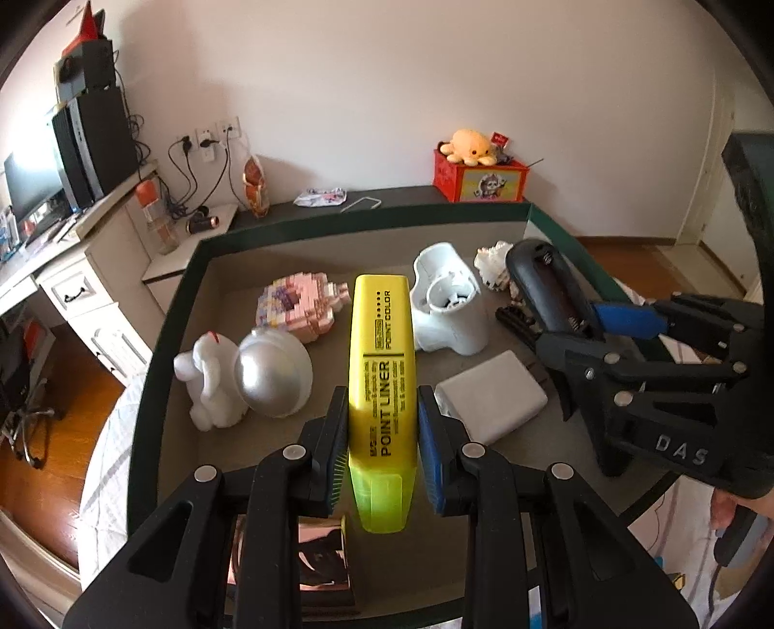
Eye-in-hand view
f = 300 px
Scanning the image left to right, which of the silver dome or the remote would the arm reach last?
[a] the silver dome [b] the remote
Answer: b
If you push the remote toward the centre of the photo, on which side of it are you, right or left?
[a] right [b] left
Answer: a
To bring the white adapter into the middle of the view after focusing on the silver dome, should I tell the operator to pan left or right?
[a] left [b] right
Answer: b
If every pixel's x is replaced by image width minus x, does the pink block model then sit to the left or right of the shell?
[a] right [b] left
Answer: a
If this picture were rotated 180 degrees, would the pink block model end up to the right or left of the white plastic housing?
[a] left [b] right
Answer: b
